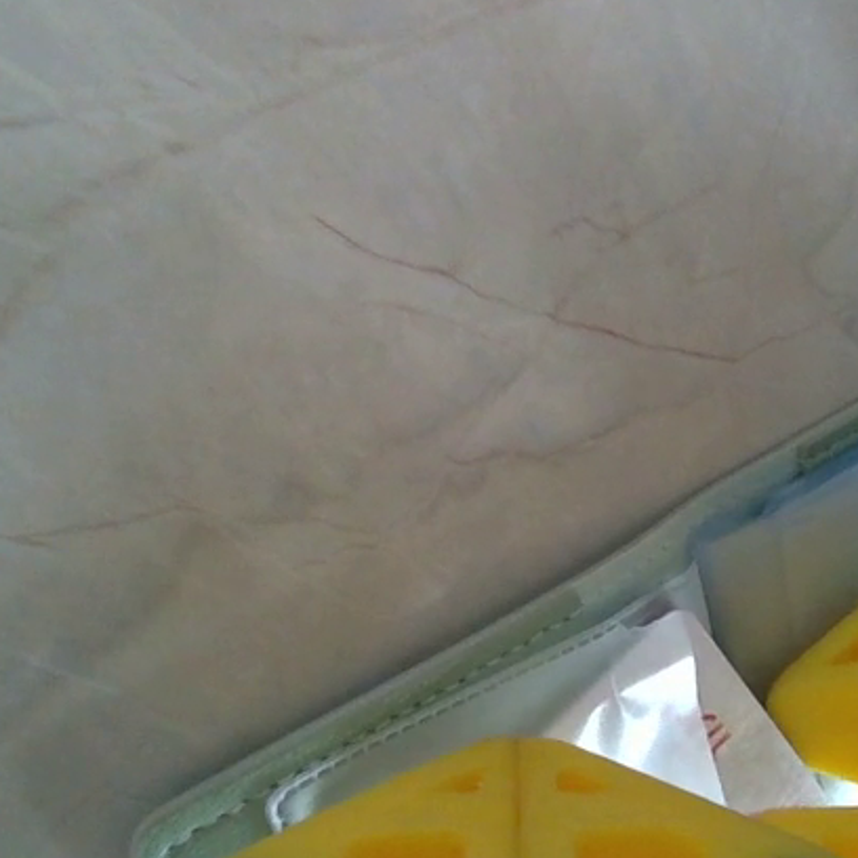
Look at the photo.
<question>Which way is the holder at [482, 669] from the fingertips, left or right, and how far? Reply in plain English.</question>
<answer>Estimate: 0.4 centimeters left.</answer>
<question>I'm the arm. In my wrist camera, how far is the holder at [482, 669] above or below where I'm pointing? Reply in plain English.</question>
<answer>I'd say 0.3 centimeters up.</answer>
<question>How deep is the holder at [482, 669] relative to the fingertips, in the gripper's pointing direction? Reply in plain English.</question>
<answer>1.6 centimeters along the approach axis.</answer>
